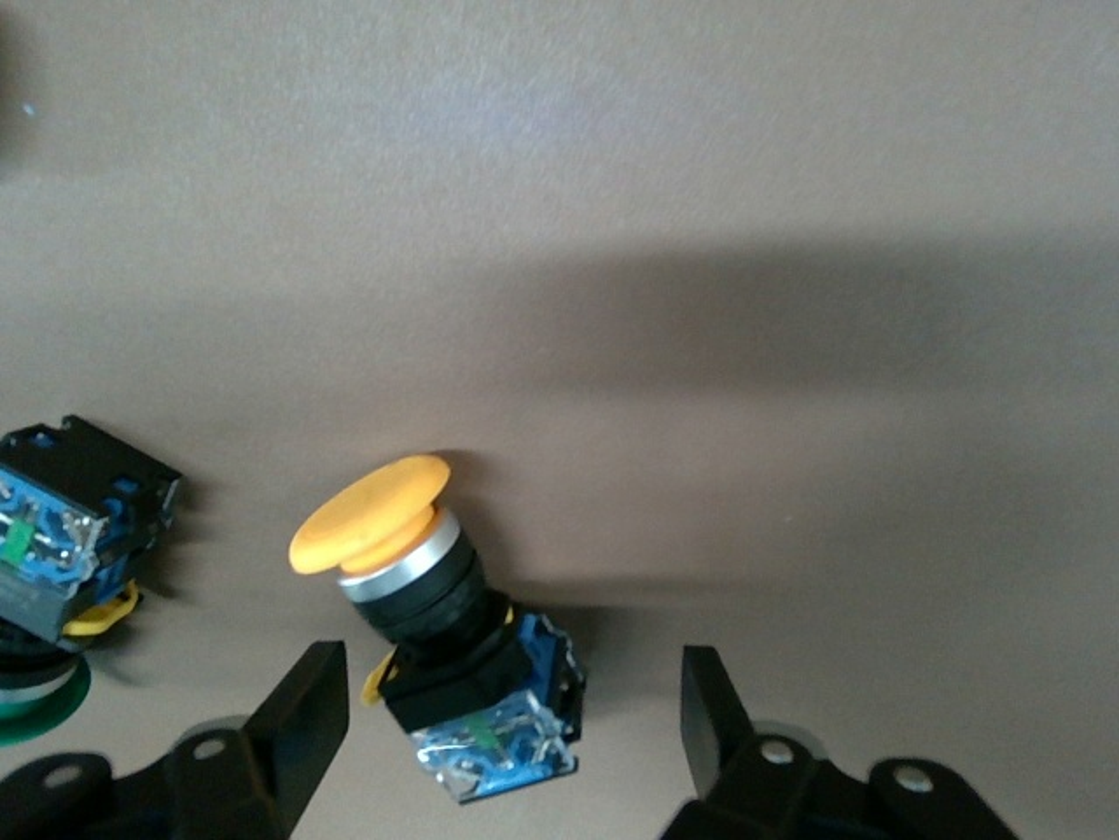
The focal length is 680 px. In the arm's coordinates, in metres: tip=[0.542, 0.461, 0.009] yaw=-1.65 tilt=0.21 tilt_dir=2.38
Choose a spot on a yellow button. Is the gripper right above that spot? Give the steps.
Yellow button: pixel (375, 520)
Where the gripper would land: (519, 669)
Offset right in the picture ≈ -0.028 m
Offset up in the picture ≈ 0.044 m
Picture right, in the arm's axes = (cos(yaw), sin(yaw)) = (cos(-1.65), sin(-1.65)) = (-0.079, -0.997)
Picture up, in the arm's axes = (-sin(yaw), cos(yaw)) = (0.997, -0.079)
Move = offset right * picture right + offset up * picture up = -0.028 * (-0.079, -0.997) + 0.044 * (0.997, -0.079) = (0.046, 0.024) m
Goal = tip + move = (0.542, 0.461) + (0.046, 0.024) = (0.588, 0.485) m
Distance to move = sqrt(0.046^2 + 0.024^2) = 0.052 m
Lined up (within 0.02 m)? 0.052 >= 0.02, so no
